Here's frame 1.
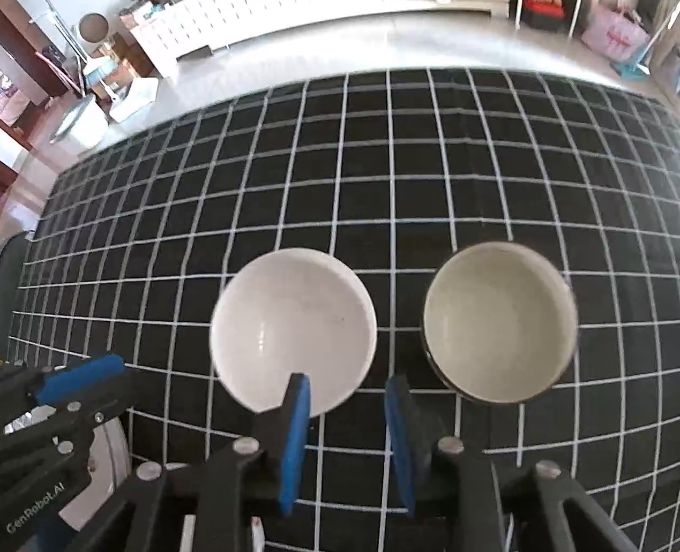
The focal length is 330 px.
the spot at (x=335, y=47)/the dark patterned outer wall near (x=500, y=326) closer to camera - the dark patterned outer wall near (x=500, y=326)
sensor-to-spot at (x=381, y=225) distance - 279 millimetres
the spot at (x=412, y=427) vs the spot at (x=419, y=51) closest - the spot at (x=412, y=427)
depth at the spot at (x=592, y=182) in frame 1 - 252 millimetres
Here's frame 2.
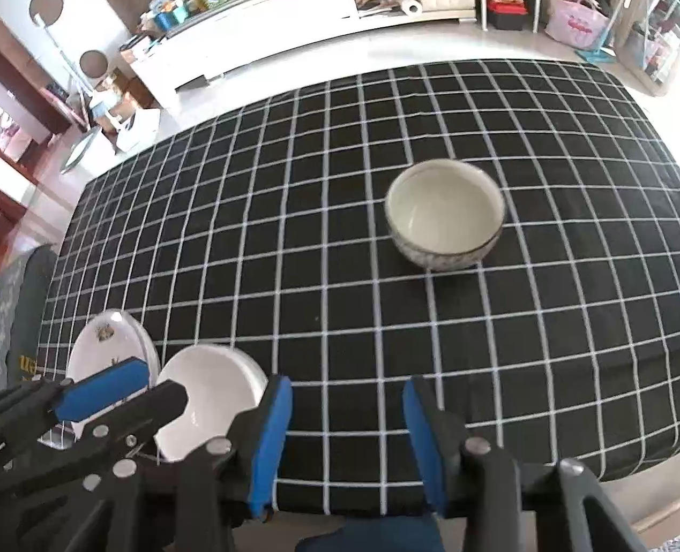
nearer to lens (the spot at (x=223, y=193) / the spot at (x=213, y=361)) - the spot at (x=213, y=361)
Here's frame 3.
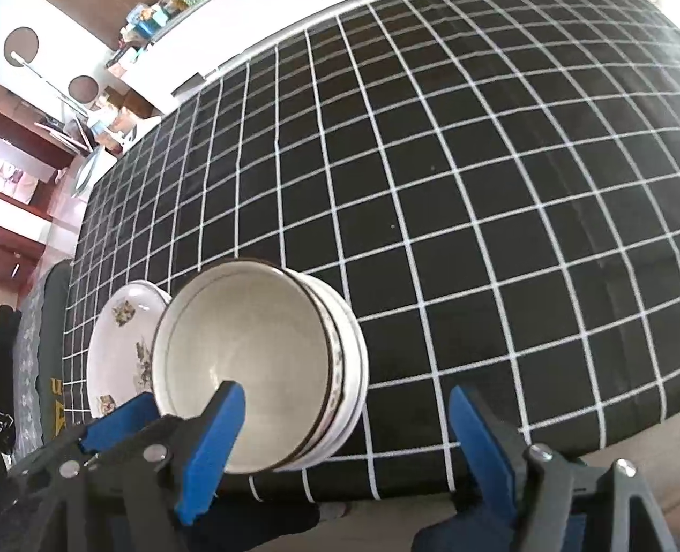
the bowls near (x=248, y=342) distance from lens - 178 millimetres
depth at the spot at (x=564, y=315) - 170 millimetres
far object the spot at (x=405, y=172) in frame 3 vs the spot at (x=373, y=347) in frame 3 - the spot at (x=405, y=172) in frame 3
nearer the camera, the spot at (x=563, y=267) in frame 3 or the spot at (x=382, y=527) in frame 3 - the spot at (x=563, y=267) in frame 3
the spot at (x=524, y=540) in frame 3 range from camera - 40 millimetres
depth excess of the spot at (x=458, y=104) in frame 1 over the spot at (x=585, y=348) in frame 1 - 108 millimetres
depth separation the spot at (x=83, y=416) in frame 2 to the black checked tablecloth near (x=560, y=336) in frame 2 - 135 millimetres
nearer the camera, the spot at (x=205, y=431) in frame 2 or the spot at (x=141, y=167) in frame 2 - the spot at (x=205, y=431) in frame 2
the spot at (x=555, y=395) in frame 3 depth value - 158 millimetres
